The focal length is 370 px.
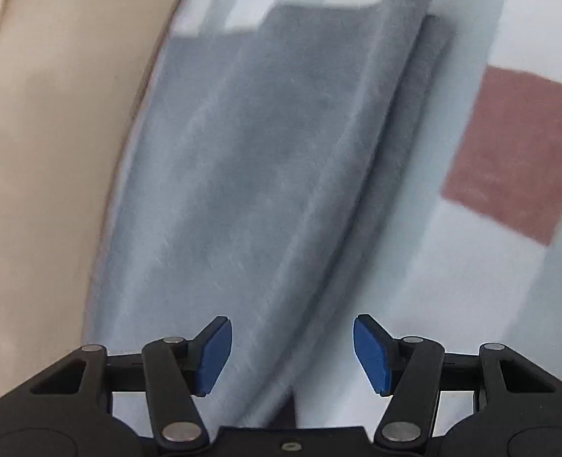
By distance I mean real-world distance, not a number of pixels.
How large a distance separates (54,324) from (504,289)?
54.2 cm

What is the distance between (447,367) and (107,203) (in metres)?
0.45

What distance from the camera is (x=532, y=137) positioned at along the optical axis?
12.7 cm

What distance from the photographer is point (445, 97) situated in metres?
0.16

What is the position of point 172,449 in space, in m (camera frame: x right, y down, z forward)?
(-0.018, 0.036, 0.051)

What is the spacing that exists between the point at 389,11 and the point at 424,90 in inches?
1.90

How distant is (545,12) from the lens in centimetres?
11.8

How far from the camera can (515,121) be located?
0.13 meters

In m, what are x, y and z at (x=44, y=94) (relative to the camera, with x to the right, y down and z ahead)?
(-0.269, -0.154, 0.337)

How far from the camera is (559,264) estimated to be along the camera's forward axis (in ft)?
0.38

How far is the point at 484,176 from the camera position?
14.2cm

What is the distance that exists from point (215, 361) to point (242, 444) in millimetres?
53

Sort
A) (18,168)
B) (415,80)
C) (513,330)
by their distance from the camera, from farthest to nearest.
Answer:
(18,168) > (415,80) > (513,330)

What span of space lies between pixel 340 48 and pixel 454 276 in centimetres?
14.9

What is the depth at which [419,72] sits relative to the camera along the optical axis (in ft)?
0.56

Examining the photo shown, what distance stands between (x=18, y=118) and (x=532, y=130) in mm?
460

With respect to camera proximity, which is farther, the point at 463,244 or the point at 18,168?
the point at 18,168

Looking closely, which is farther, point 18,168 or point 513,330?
point 18,168

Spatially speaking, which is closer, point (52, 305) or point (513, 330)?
point (513, 330)

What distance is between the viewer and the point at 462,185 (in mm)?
150

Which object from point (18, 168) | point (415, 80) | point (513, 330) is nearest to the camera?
point (513, 330)

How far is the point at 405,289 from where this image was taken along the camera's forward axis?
0.17 m

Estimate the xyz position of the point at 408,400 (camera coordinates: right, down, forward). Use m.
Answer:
(0.025, 0.034, 0.065)
